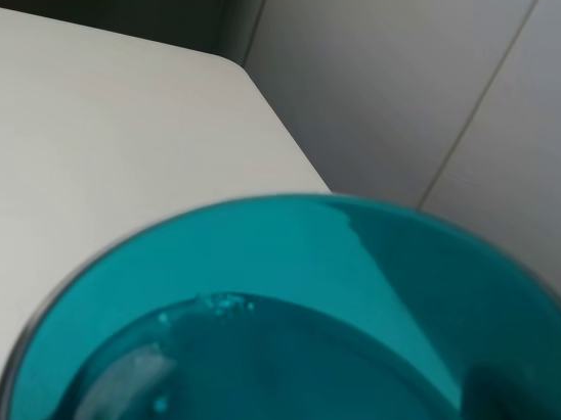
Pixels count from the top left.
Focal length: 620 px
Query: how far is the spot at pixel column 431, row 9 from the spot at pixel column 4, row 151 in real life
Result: 343 mm
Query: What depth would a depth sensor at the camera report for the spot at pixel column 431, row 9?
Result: 513 mm
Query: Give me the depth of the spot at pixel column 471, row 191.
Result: 503 mm
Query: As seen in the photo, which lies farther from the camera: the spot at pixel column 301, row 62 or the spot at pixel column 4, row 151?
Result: the spot at pixel column 301, row 62
